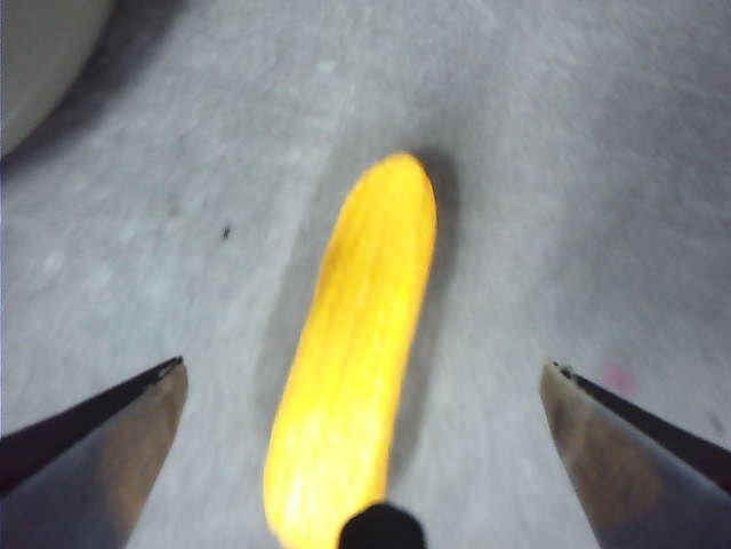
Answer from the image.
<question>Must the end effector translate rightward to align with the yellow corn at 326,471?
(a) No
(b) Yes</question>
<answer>(a) No</answer>
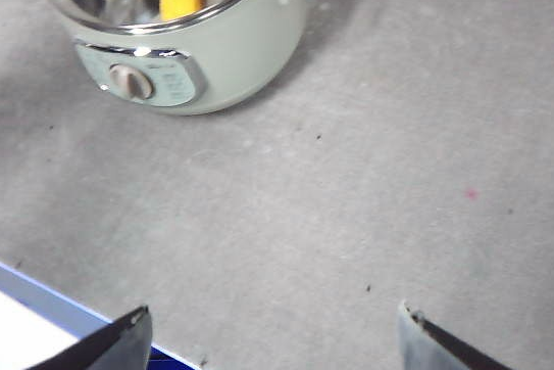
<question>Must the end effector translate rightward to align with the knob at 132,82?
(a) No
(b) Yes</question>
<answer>(a) No</answer>
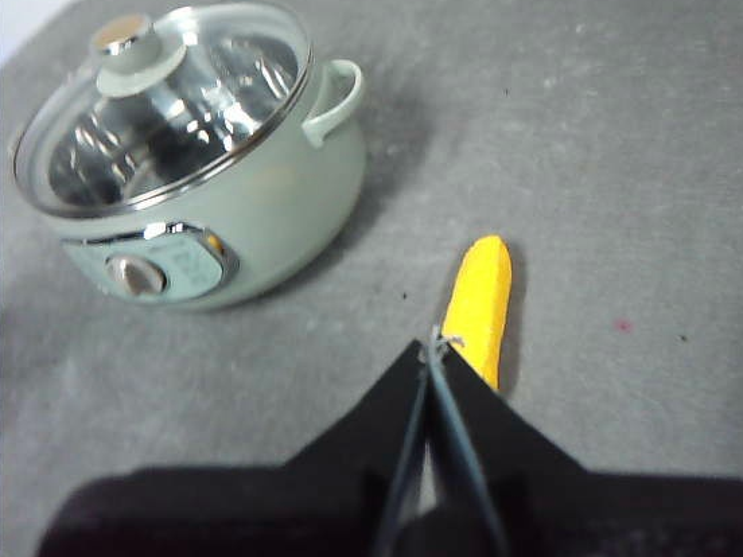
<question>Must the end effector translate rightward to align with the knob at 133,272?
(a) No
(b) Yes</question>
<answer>(a) No</answer>
